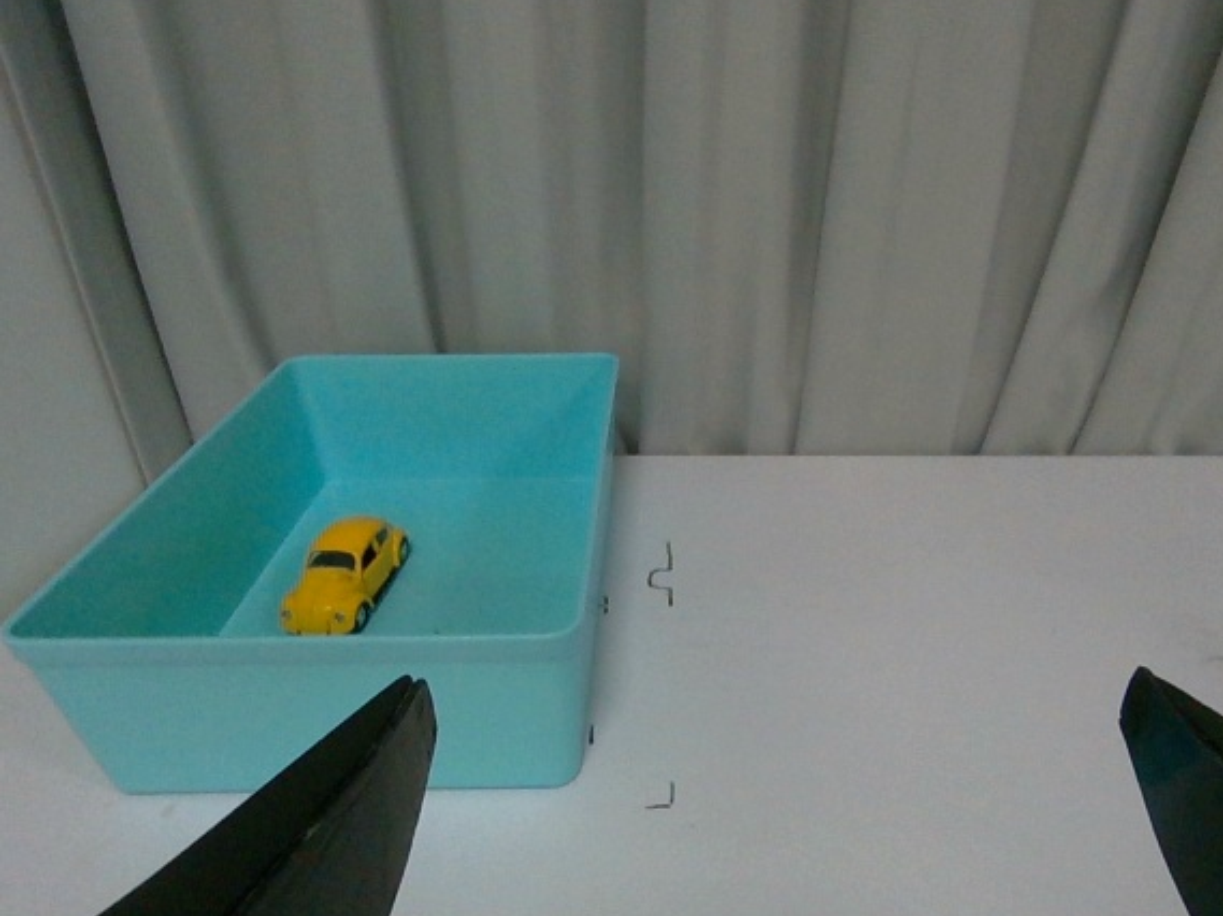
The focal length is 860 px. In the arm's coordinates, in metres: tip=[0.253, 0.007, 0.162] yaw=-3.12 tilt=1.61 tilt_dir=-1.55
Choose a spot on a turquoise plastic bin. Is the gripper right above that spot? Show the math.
Turquoise plastic bin: at (499, 695)
Spot straight below the gripper: below the image
Error right in the image ≈ -0.087 m
Error up in the image ≈ 0.209 m
Image right, in the arm's axes = (cos(yaw), sin(yaw)) = (cos(-3.12), sin(-3.12)) = (-1.000, -0.022)
Image up, in the arm's axes = (-sin(yaw), cos(yaw)) = (0.022, -1.000)
Move = error right · image right + error up · image up = -0.087 · (-1.000, -0.022) + 0.209 · (0.022, -1.000) = (0.092, -0.207) m
Target = tip + move = (0.253, 0.007) + (0.092, -0.207) = (0.345, -0.200) m
Length of the move = √(0.092² + (-0.207)²) = 0.227 m
Lined up (within 0.02 m)? 0.227 ≥ 0.02, so no
